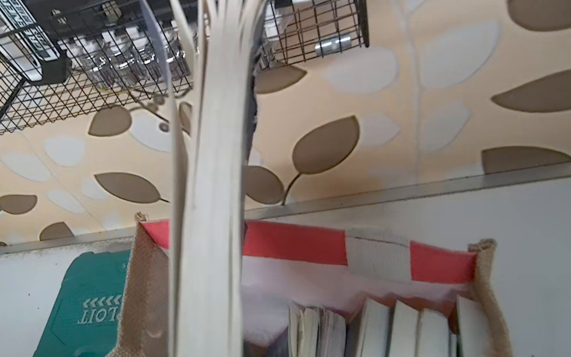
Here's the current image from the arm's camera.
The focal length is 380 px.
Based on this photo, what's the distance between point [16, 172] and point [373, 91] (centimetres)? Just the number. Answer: 59.7
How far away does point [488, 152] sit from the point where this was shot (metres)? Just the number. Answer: 0.557
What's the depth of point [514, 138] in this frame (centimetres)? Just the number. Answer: 54.2
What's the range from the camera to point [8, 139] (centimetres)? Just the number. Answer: 54.5
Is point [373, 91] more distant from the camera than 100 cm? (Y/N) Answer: N
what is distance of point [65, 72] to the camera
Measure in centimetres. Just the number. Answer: 33.2
